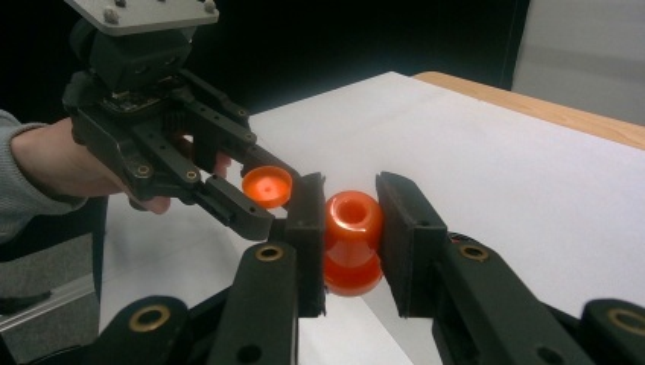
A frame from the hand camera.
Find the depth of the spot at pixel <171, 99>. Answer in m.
0.191m

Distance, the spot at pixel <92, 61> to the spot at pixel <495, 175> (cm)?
33.2cm

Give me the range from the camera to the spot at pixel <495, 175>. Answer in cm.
32.5cm

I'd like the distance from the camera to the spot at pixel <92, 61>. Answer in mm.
163mm

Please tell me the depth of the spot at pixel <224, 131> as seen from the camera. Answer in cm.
19.6cm

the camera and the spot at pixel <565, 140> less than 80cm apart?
Yes

